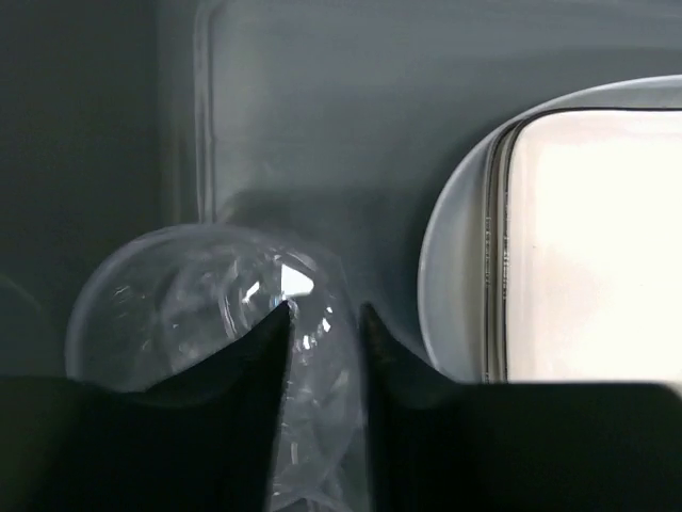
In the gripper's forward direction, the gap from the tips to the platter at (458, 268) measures 4.1 cm.
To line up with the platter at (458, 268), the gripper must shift right.
